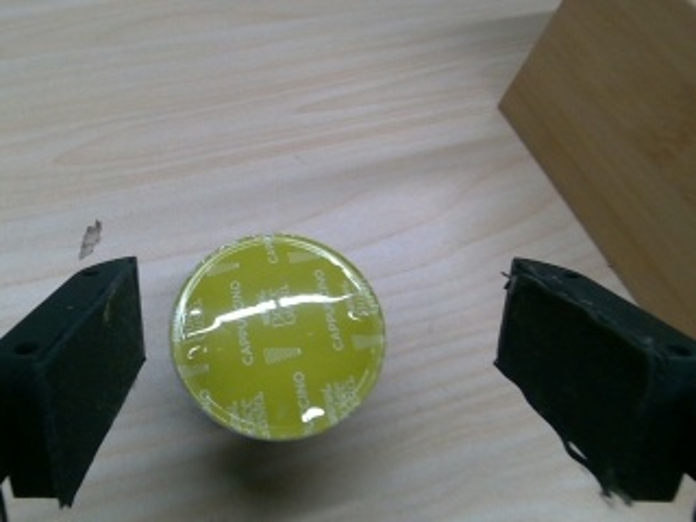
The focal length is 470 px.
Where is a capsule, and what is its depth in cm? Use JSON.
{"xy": [279, 333], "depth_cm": 11.4}
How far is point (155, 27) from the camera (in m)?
0.22
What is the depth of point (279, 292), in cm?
11.9
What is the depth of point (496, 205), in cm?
18.4
